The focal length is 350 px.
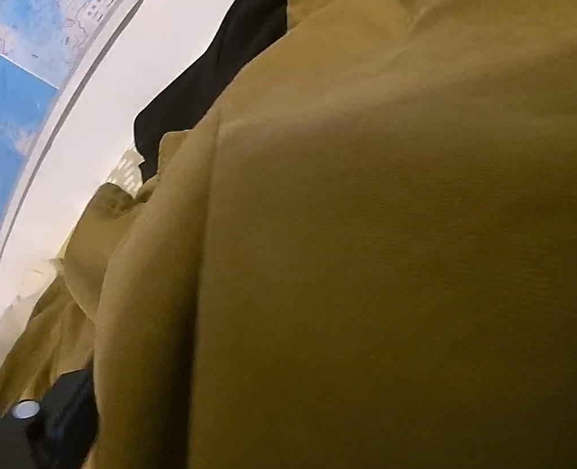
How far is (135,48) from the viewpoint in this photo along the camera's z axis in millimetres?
307

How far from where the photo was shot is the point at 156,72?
32.9cm

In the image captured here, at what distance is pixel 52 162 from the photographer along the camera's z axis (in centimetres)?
36.5

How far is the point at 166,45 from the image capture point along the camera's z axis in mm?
312

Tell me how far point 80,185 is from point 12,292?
12.01 inches

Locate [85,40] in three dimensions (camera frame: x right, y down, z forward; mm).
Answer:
(-204, -208, 284)

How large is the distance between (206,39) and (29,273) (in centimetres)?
44.4

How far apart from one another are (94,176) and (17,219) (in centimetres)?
15.6

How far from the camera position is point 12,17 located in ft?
0.772

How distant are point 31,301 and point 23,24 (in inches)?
14.01

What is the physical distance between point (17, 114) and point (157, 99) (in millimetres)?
184

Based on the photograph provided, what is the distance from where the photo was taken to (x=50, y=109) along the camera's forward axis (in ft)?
1.055

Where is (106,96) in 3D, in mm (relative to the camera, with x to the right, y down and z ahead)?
(-196, -157, 333)

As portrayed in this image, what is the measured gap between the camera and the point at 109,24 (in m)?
0.281

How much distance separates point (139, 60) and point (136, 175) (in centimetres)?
13.4

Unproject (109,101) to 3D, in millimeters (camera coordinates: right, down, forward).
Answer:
(-194, -152, 337)

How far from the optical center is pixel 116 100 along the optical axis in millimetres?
338

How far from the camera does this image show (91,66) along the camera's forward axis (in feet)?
1.001
